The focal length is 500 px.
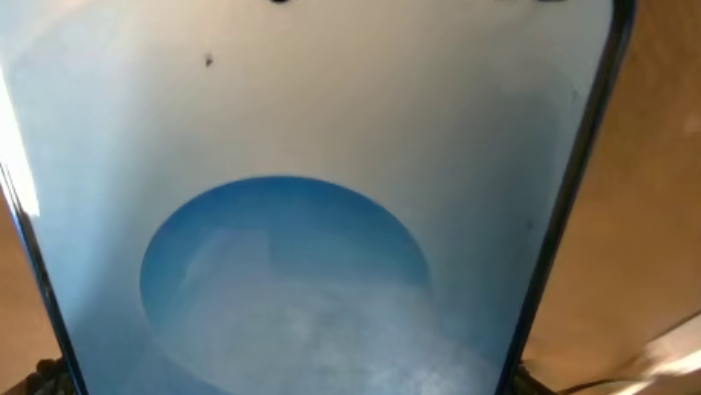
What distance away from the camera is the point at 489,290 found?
0.079 metres

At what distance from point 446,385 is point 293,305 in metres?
0.031

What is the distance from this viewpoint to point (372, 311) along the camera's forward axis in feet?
0.259

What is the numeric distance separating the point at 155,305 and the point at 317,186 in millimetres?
33

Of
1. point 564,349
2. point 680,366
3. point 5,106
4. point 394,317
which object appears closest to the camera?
point 5,106

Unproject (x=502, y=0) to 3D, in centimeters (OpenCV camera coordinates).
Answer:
(1.7, -2.3, 6.0)

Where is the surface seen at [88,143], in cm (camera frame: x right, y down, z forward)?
(-3.5, -0.7, 6.3)

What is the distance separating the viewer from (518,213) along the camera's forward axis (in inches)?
2.87

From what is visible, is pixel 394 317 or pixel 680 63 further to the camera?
pixel 680 63

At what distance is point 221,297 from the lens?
7.5 centimetres

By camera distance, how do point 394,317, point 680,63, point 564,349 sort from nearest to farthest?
point 394,317
point 680,63
point 564,349

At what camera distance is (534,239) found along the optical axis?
0.075 metres

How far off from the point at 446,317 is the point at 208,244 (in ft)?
0.128

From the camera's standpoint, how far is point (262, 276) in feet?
0.244

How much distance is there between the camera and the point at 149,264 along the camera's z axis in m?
0.072

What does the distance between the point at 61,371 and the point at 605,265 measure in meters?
0.337

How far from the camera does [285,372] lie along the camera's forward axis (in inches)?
3.28

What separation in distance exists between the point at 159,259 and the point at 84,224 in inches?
0.46

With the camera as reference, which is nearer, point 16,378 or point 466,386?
point 466,386

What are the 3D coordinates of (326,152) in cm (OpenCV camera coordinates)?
(-0.3, -0.6, 6.7)

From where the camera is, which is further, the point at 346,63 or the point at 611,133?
the point at 611,133

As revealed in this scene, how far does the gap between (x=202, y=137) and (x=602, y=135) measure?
22.8 cm

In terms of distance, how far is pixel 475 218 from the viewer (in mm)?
73
